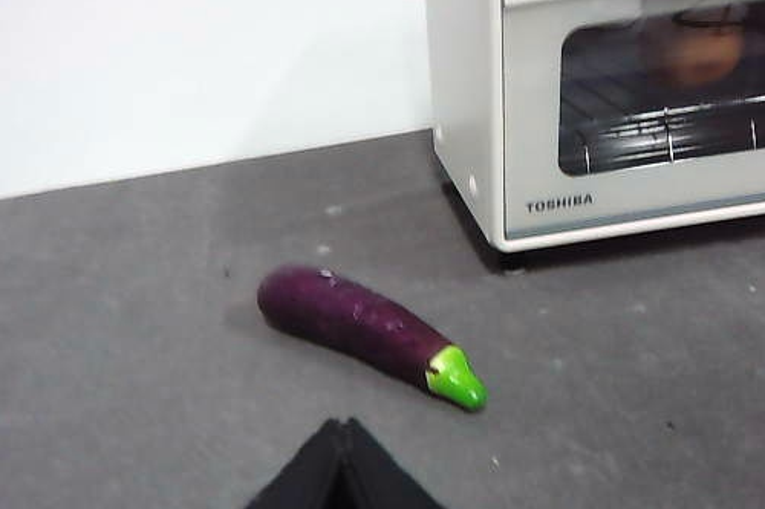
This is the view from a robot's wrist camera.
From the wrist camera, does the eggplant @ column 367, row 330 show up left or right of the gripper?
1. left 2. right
2
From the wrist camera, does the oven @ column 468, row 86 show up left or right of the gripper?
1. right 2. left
1
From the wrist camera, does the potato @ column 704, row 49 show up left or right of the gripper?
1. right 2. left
1
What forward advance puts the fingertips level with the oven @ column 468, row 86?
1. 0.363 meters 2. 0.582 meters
1
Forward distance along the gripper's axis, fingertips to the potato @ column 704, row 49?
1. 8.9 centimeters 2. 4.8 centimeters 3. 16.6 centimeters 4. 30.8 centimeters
4
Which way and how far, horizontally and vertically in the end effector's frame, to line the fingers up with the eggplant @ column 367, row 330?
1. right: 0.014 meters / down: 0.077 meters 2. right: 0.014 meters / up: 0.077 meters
1
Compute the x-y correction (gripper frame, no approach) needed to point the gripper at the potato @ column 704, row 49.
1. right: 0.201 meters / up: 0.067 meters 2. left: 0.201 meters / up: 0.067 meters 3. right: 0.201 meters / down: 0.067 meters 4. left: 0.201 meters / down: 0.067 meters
1
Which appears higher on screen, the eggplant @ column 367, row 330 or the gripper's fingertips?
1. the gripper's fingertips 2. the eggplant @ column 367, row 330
2
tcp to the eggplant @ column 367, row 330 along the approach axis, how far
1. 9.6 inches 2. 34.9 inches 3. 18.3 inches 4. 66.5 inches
1
